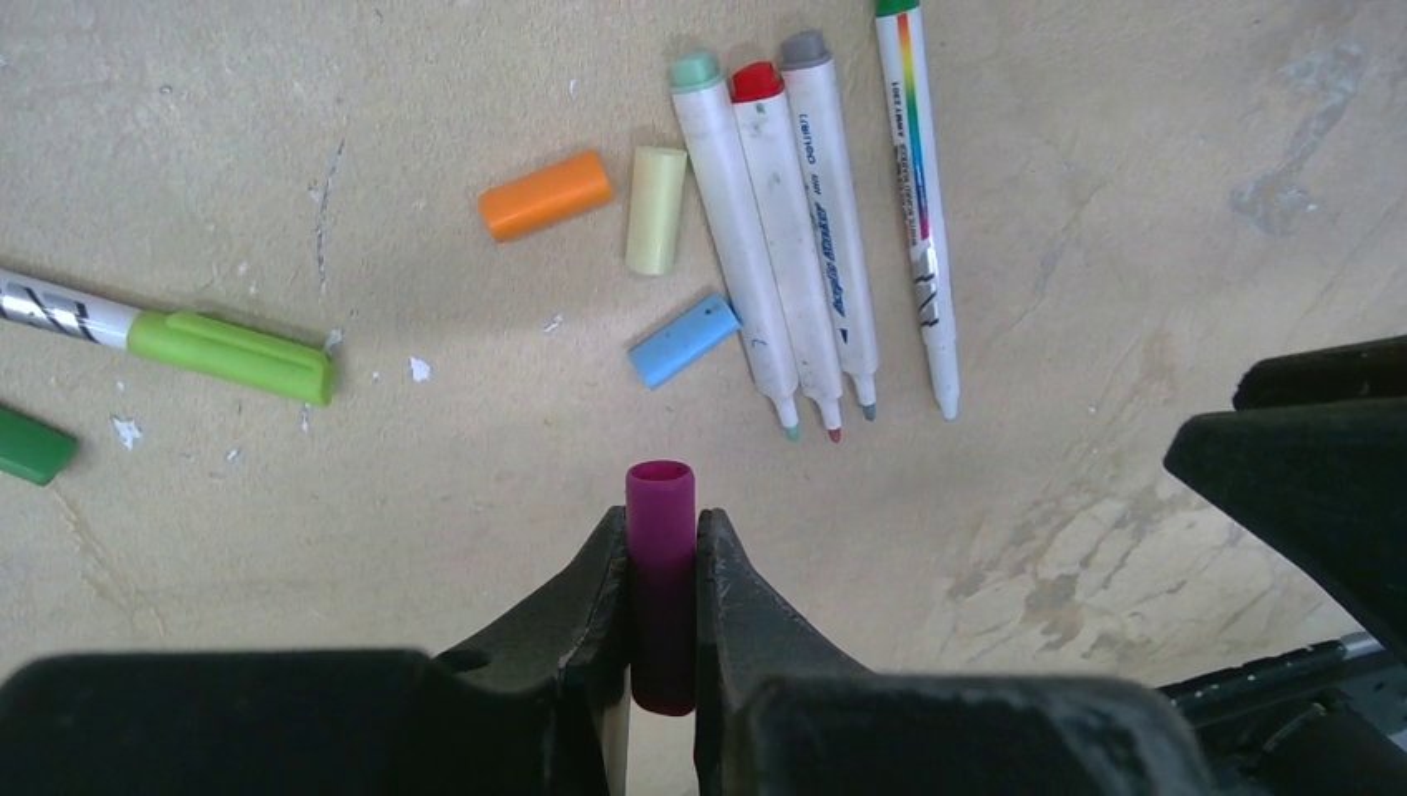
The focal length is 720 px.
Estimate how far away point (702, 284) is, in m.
0.196
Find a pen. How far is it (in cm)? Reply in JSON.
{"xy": [891, 32], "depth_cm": 17.0}
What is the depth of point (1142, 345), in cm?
24.7
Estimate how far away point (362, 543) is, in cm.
20.7
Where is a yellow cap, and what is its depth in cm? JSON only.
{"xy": [657, 183], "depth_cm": 17.1}
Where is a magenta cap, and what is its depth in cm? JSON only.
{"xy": [661, 526], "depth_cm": 11.0}
